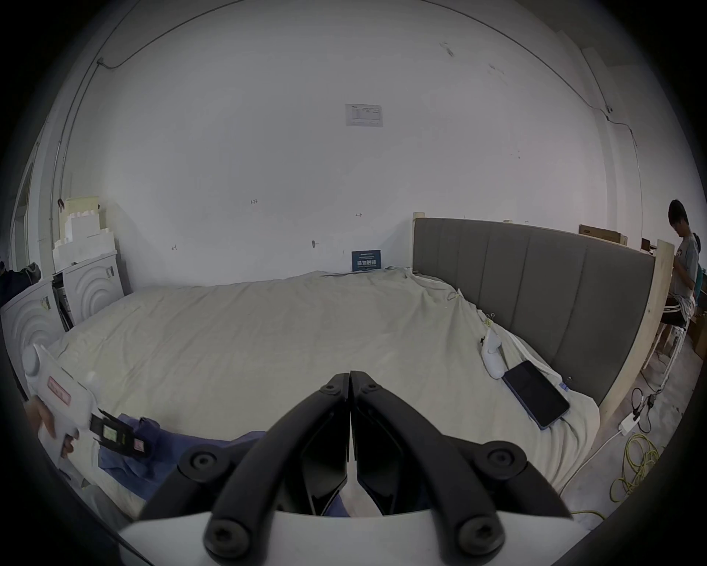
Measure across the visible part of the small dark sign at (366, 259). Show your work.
Actual size ≈ 17.7 cm
Edge pixels: (352, 261), (380, 259)
Size in the image = √((380 - 352)² + (261 - 259)²) = 28 px
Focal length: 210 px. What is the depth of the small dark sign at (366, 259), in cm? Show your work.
Depth = focal length × actual size / size in the image = 210 × 17.7 / 28 = 132.8 cm
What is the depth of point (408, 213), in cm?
121.0
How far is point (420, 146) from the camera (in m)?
1.087
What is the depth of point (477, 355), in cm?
42.3
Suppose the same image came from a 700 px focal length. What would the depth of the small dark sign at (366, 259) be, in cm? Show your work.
Depth = focal length × actual size / size in the image = 700 × 17.7 / 28 = 442.5 cm
